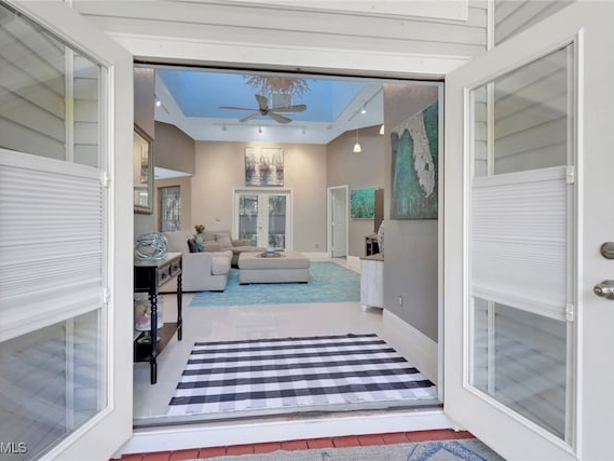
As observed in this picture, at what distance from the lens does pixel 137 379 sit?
219cm

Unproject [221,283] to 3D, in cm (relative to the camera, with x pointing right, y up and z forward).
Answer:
(-138, -85, 501)

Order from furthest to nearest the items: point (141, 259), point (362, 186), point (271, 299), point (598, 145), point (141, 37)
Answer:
point (362, 186)
point (271, 299)
point (141, 259)
point (141, 37)
point (598, 145)

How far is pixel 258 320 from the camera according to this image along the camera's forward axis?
12.0 ft

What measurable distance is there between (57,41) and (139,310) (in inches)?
64.2

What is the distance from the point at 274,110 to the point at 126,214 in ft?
14.3

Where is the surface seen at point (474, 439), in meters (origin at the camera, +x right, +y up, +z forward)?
(0.89, -1.12, 1.71)

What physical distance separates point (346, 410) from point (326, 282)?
4.09 m

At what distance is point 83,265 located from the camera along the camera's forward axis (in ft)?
4.36

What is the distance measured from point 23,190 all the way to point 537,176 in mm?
2036

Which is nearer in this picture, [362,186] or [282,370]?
[282,370]

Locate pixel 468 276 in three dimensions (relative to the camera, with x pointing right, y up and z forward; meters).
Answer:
(0.84, -0.24, 1.66)

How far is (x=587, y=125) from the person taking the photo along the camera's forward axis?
3.88ft

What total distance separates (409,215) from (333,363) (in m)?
1.48

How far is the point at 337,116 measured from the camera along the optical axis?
7.12m

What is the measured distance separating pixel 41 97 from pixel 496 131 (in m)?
2.10

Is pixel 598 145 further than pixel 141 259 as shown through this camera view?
No

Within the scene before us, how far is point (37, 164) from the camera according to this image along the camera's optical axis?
1.15 meters

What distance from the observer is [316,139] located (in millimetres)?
9130

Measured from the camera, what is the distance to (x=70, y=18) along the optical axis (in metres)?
1.22

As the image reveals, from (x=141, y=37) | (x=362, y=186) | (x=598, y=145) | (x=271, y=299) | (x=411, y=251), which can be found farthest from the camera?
(x=362, y=186)

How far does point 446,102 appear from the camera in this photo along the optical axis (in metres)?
1.77

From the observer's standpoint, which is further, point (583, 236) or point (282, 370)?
point (282, 370)
